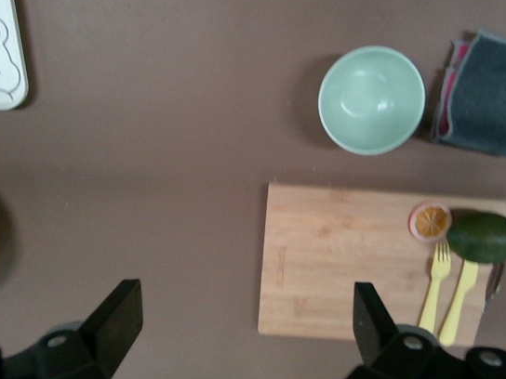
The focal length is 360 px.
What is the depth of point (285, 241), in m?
0.499
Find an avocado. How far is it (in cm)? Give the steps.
Location: (484, 237)
Edges: (484, 212), (484, 263)
Span in pixels = 263 - 212 = 51 px
Physical span: about 6.3 cm
Distance from the camera = focal length * physical span / span in pixels = 360 * 6.3 / 51 = 44.5 cm
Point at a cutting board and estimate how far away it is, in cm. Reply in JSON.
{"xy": [331, 239], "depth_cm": 49.7}
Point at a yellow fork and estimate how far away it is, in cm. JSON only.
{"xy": [441, 265], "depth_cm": 49.6}
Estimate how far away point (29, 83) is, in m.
0.457
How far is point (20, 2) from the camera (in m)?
0.432
